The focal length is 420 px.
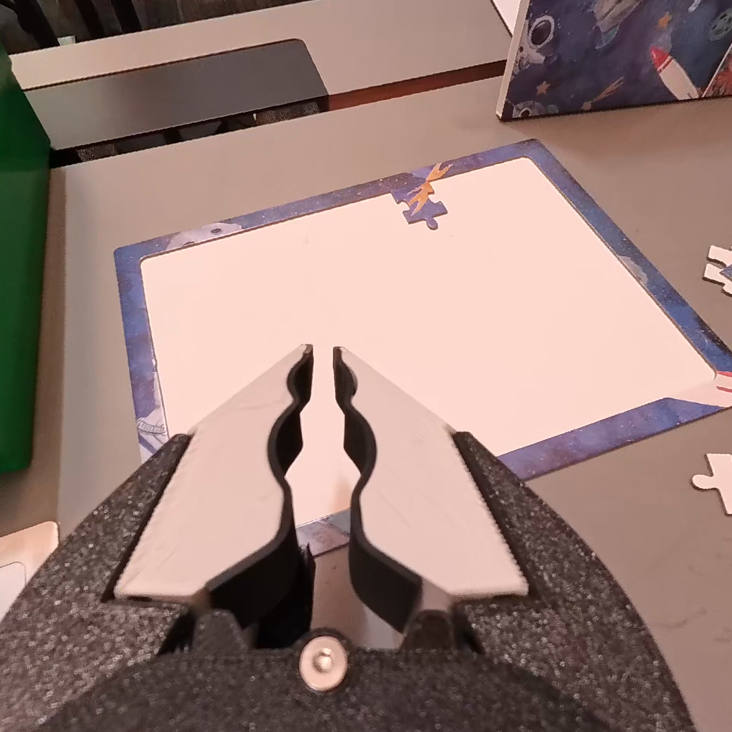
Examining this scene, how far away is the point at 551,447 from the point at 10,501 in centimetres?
25.8

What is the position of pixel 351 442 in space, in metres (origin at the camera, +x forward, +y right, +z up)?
(0.109, -0.004, -0.021)

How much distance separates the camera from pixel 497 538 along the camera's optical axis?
0.07 meters

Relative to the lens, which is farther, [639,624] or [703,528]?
[703,528]

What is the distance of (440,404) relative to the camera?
215mm

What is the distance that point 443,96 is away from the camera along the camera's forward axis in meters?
0.35

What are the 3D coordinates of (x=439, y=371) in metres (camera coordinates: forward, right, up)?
(0.225, 0.038, -0.004)

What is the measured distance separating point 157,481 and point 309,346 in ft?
0.25

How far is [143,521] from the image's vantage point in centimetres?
6.9

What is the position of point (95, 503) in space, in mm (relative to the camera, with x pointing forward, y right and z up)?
(182, -127, -65)

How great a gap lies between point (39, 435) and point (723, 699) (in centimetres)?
31.2

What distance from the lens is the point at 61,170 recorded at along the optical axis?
29.7 cm

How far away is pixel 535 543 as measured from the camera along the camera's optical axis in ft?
0.24

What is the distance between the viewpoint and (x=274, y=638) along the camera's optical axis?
0.523 feet

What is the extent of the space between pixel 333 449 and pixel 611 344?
0.518ft

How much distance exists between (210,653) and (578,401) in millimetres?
211

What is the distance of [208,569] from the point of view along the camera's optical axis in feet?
0.20

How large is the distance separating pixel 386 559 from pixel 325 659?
0.76 inches

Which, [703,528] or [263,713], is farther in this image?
[703,528]

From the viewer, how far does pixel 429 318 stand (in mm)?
241
